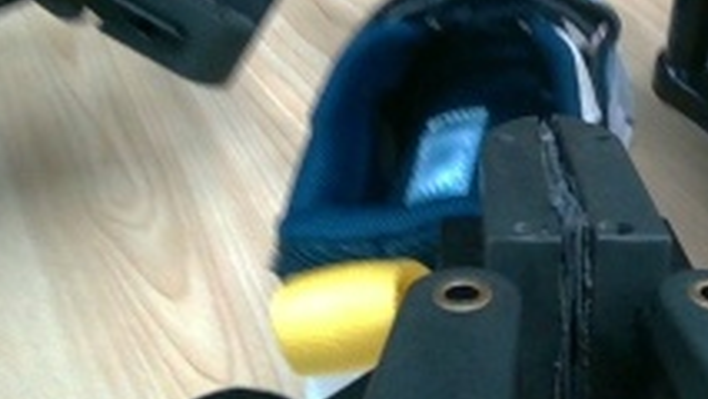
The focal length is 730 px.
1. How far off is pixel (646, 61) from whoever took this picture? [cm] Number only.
27.6
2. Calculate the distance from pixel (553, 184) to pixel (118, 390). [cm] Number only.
19.2
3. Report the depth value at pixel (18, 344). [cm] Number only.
26.4
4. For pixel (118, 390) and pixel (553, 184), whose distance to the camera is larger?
pixel (118, 390)
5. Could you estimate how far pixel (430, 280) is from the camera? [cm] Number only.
7.4
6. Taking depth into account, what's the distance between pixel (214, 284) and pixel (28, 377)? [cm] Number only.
6.2
